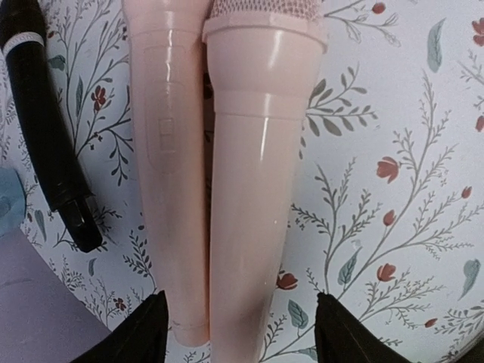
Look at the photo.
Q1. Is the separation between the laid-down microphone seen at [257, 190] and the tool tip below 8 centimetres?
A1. Yes.

